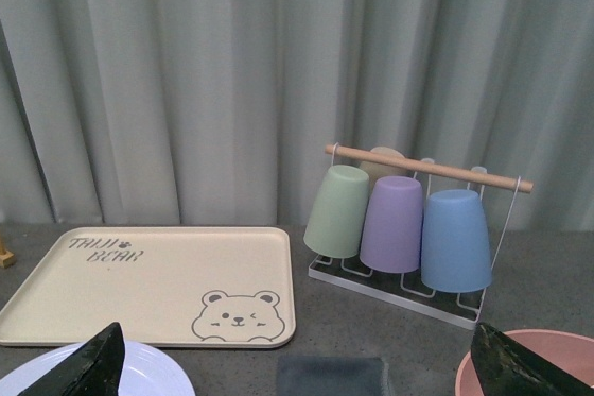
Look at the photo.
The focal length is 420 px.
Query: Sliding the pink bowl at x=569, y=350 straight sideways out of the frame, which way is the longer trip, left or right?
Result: left
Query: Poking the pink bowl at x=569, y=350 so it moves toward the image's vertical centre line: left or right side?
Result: right
